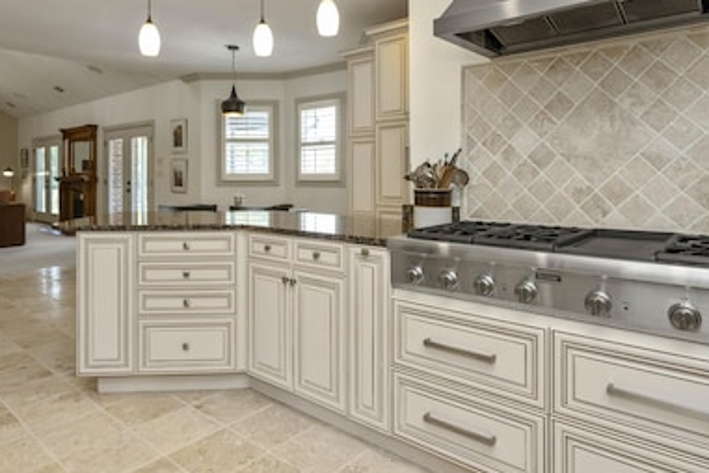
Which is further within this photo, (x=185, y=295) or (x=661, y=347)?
(x=185, y=295)

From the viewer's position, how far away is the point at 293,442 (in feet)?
7.44

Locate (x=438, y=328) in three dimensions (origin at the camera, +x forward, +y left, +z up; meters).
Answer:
(1.93, -0.30, -0.33)

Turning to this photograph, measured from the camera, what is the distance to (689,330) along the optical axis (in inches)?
55.9

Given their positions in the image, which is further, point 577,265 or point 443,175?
point 443,175

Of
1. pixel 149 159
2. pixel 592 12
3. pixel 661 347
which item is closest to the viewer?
pixel 661 347

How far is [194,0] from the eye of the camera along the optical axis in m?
4.15

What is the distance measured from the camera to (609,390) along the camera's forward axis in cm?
158

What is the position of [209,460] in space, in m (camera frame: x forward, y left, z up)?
(2.10, 0.58, -0.88)

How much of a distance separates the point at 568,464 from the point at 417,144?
154cm

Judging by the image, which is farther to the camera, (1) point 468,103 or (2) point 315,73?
(2) point 315,73

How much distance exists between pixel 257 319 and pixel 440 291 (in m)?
1.08

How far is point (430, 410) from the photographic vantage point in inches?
78.5

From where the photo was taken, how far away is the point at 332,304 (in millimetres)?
2272

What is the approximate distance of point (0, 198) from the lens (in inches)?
320

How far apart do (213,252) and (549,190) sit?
5.33 feet

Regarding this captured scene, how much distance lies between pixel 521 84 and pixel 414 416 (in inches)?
58.4

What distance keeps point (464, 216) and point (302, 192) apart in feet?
16.1

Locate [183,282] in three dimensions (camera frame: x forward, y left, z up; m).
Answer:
(2.60, 0.87, -0.22)

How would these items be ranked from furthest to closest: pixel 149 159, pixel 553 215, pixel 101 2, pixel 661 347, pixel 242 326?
pixel 149 159
pixel 101 2
pixel 242 326
pixel 553 215
pixel 661 347

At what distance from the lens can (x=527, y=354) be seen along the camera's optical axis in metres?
1.72

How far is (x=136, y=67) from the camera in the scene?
22.8ft

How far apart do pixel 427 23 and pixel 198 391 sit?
2241 millimetres
